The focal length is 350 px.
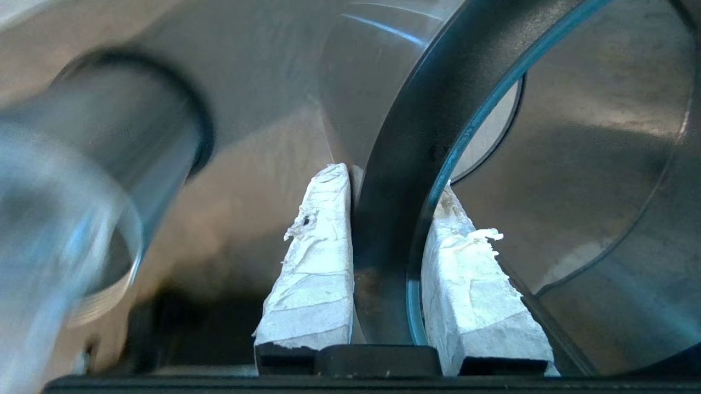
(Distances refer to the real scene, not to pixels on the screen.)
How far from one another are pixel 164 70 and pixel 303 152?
24.7 centimetres

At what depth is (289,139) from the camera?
0.61m

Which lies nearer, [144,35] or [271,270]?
[144,35]

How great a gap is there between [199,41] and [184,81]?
0.215 ft

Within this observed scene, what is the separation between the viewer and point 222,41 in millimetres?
532

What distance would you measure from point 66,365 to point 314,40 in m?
0.86

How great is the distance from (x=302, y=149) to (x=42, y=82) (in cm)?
38.5

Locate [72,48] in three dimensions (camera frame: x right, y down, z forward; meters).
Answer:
(-0.393, -0.218, 0.501)

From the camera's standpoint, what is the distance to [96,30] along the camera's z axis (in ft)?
1.64

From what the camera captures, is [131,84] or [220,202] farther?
[220,202]

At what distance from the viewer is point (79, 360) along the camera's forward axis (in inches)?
30.46

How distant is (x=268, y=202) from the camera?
2.168ft

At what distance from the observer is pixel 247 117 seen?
0.58 meters

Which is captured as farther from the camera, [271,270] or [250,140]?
[271,270]

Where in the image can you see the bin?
[126, 126]

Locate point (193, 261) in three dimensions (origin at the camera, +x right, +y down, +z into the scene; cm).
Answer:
(-30.5, 11.8, 69.3)

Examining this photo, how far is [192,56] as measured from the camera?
1.758 feet

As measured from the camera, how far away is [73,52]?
0.50 metres
